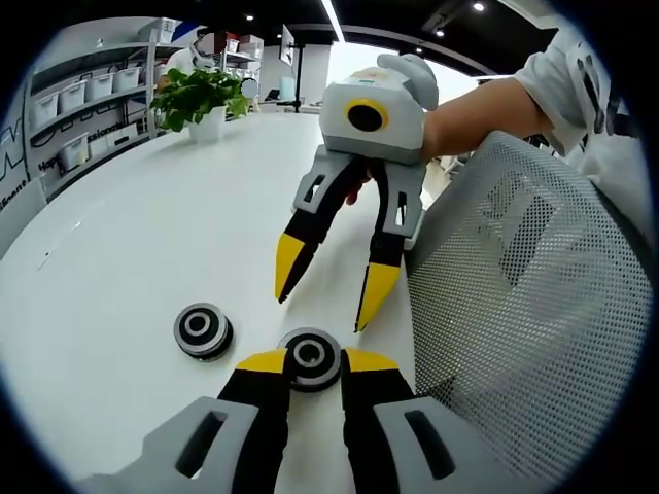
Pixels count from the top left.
**Question:** Find which of the point at (x=335, y=179) and the point at (x=245, y=136) lies farther from the camera. Answer in JSON.
**Answer:** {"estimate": "point at (x=245, y=136)"}

**Question:** What's the distance from my viewpoint to the point at (x=234, y=258) (cm)? Answer in JSON.
**Answer:** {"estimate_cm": 20.9}

**Question:** Estimate the distance between the camera and the point at (x=267, y=233). [cm] Answer in JSON.
**Answer:** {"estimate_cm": 24.6}

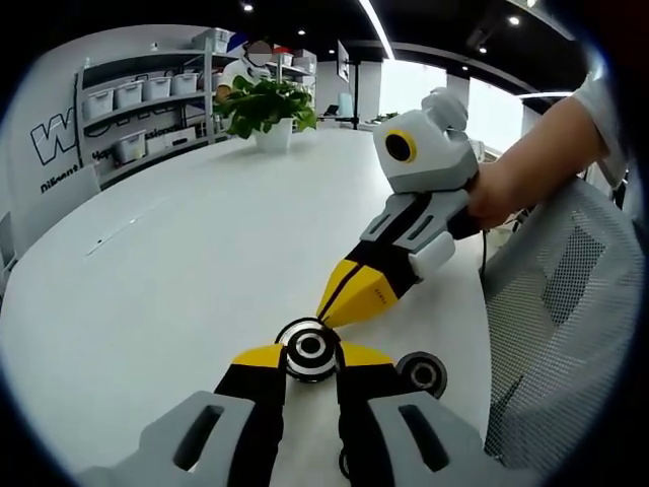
**Question:** Find which of the point at (x=226, y=106) and the point at (x=409, y=194) lies farther from the camera. Answer in JSON.
**Answer:** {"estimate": "point at (x=226, y=106)"}

**Question:** What's the distance from my viewpoint to the point at (x=304, y=389) (cm)? Answer in JSON.
**Answer:** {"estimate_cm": 12.5}

**Question:** Estimate the distance between the camera and the point at (x=273, y=117). [cm] Answer in JSON.
**Answer:** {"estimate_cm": 60.8}

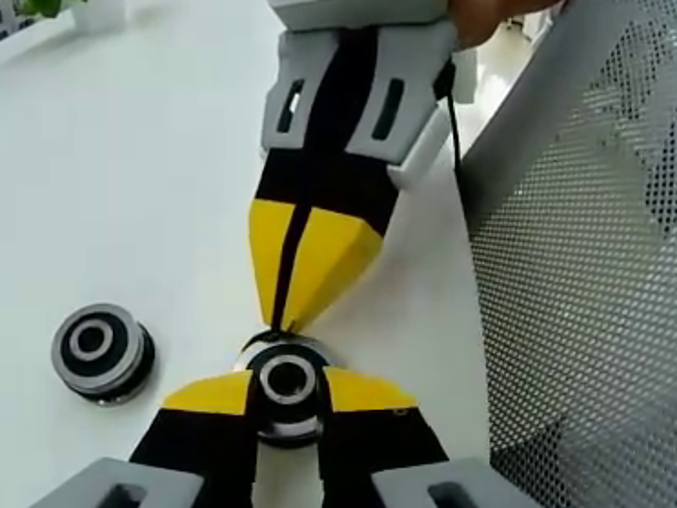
**Question:** Find which of the point at (x=475, y=142) and the point at (x=59, y=59) lies farther from the camera. Answer in JSON.
**Answer:** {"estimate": "point at (x=59, y=59)"}

**Question:** What's the distance from my viewpoint to the point at (x=548, y=57) (cm)? Answer in JSON.
**Answer:** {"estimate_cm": 19.5}

**Question:** Estimate the distance between the camera and the point at (x=19, y=155). [cm] Answer in JSON.
**Answer:** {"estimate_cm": 25.1}

